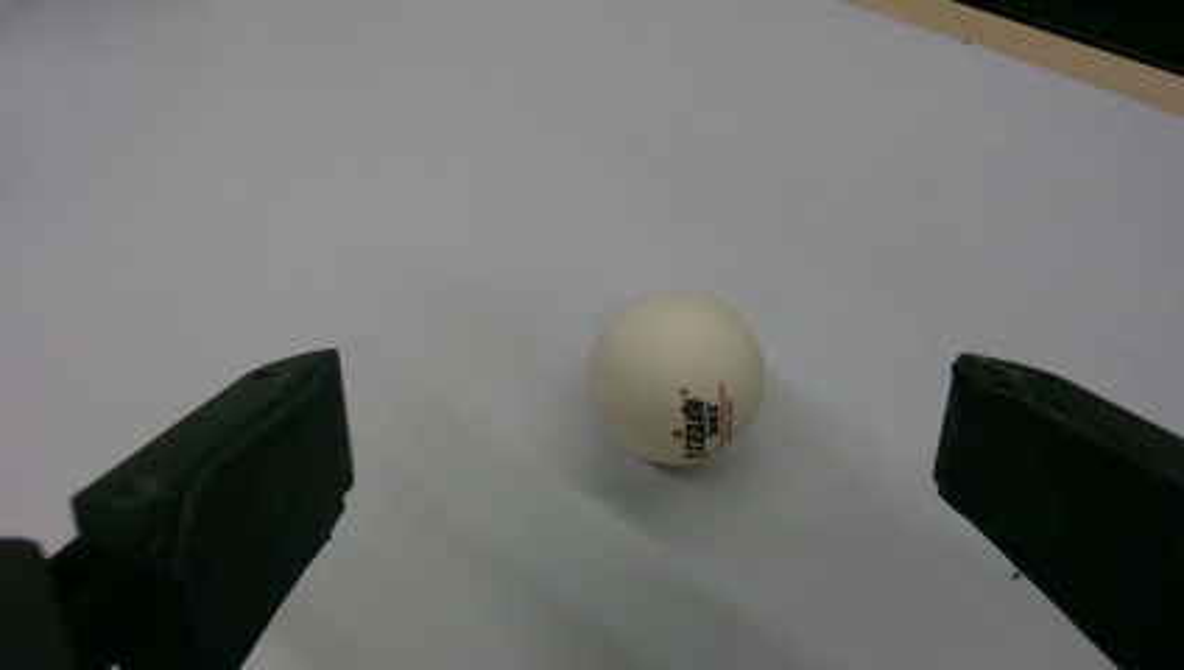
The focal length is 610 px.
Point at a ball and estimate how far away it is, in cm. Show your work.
Location: (677, 378)
Edge pixels: (590, 378), (763, 378)
Apparent span = 763 - 590 = 173 px
True span ~ 3.8 cm
Depth = focal length * true span / apparent span = 610 * 3.8 / 173 = 13.4 cm
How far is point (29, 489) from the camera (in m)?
0.138
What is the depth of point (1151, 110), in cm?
23.9
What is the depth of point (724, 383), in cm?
12.4
